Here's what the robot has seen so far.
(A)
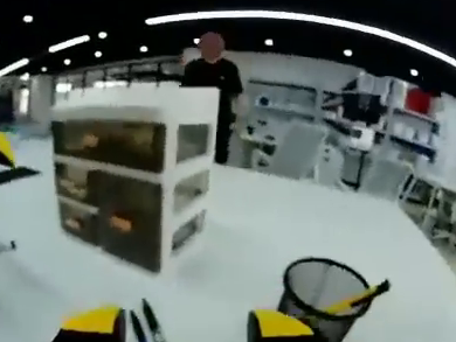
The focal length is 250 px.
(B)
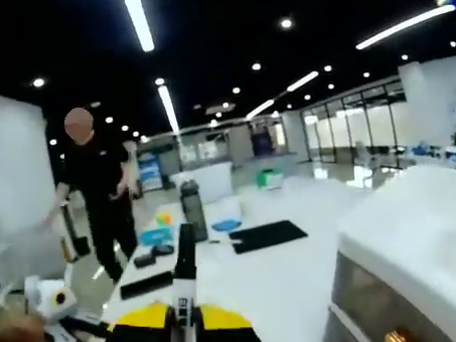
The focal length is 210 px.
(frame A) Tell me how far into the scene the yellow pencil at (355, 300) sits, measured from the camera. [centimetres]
Somewhere near 17.2 centimetres.
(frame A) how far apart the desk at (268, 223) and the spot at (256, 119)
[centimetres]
Straight line: 482.6 centimetres.
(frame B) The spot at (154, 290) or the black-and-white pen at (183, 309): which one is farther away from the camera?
My answer is the spot at (154, 290).
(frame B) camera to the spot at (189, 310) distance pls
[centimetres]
Roughly 9.6 centimetres.
